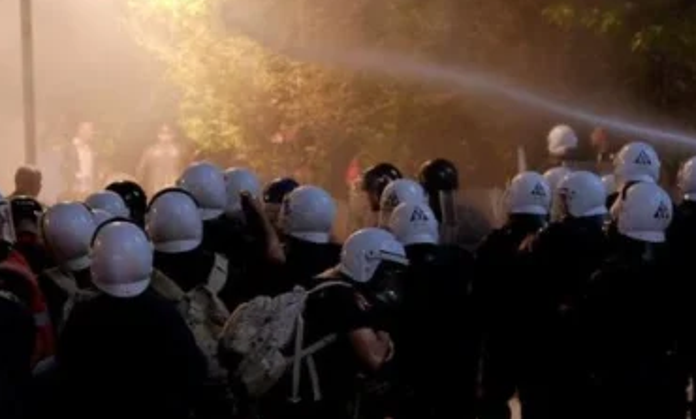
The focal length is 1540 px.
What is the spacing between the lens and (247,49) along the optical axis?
20.0 metres

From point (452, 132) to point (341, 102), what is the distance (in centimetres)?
161

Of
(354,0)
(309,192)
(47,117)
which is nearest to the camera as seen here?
(309,192)

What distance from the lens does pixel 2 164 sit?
27116 mm

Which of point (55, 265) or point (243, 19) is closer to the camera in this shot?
point (55, 265)

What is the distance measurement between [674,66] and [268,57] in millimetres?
5172

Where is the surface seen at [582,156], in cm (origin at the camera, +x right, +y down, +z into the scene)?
(303, -68, 1979)

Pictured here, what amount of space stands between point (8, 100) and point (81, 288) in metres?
20.5

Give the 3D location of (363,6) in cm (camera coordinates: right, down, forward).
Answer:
(21, -258, 1967)

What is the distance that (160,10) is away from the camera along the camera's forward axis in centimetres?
2022

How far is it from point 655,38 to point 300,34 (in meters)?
4.61

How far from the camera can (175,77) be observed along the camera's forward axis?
21117 millimetres

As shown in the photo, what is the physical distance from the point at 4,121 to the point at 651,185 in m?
21.6

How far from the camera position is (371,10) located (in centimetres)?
1971

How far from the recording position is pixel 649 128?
19.5 meters

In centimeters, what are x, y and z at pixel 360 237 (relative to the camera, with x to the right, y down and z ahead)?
(6, 13, 703)

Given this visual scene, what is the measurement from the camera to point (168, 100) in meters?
24.9

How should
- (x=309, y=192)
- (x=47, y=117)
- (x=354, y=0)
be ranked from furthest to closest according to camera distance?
(x=47, y=117) > (x=354, y=0) > (x=309, y=192)

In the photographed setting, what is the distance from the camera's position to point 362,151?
20475 millimetres

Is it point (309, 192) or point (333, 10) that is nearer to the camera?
point (309, 192)

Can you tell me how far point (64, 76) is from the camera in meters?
27.0

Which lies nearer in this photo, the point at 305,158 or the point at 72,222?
the point at 72,222

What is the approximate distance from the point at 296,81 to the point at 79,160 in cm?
436
